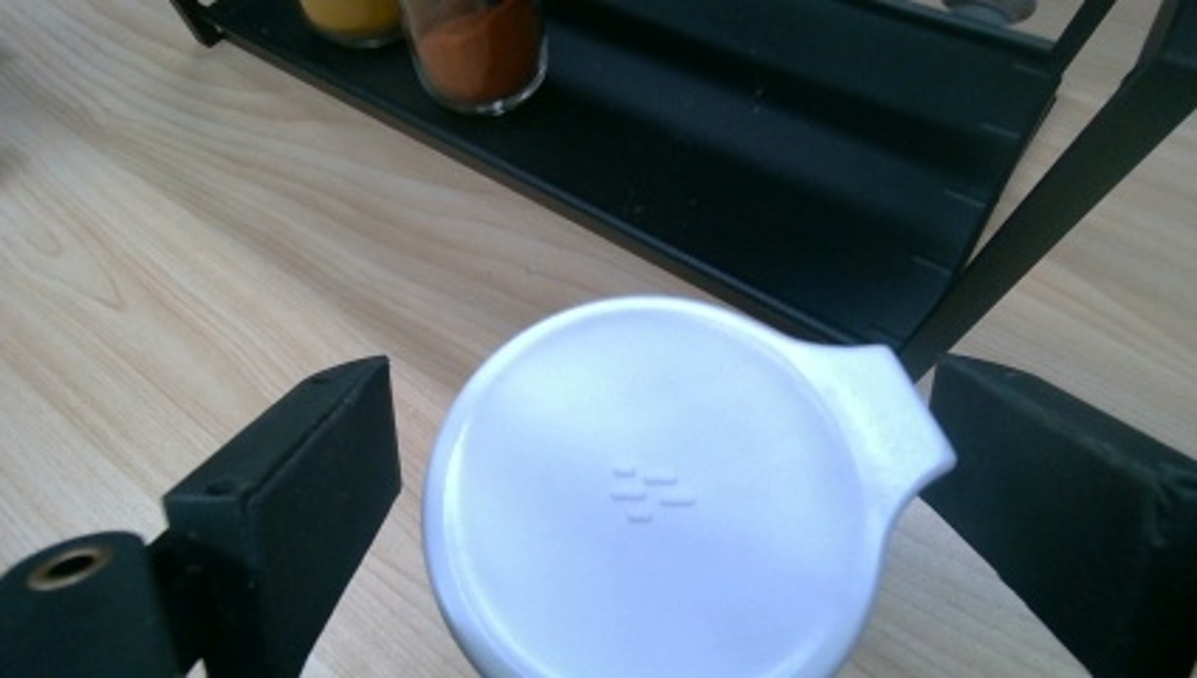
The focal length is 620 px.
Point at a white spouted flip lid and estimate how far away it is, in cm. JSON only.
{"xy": [684, 459], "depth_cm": 8.1}
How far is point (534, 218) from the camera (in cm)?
26.7
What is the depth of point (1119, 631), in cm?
6.3
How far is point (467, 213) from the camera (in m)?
0.27
